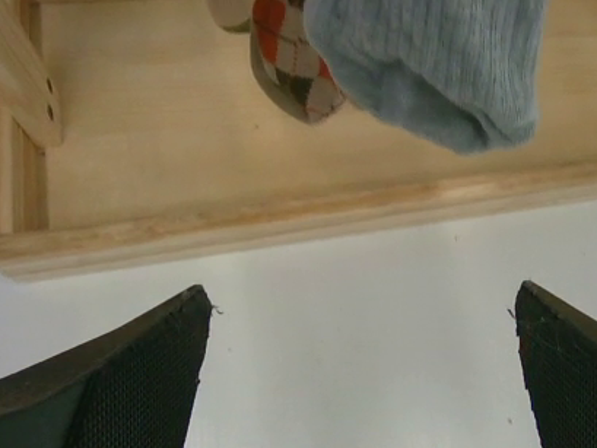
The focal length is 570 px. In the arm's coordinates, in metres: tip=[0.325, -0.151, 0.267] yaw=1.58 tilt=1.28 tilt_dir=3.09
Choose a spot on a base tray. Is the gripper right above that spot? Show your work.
Base tray: at (175, 162)
Where the gripper would land: (292, 396)
Error right in the picture ≈ -0.093 m
Error up in the picture ≈ 0.163 m
Picture right, in the arm's axes = (cos(yaw), sin(yaw)) = (cos(1.58), sin(1.58)) = (-0.009, 1.000)
Picture up, in the arm's axes = (-sin(yaw), cos(yaw)) = (-1.000, -0.009)
Move = error right × picture right + error up × picture up = -0.093 × (-0.009, 1.000) + 0.163 × (-1.000, -0.009) = (-0.162, -0.094) m
New position = tip + move = (0.325, -0.151) + (-0.162, -0.094) = (0.163, -0.245) m
Length of the move = √((-0.162)² + (-0.094)²) = 0.187 m
Lined up (within 0.02 m)? 0.187 ≥ 0.02, so no
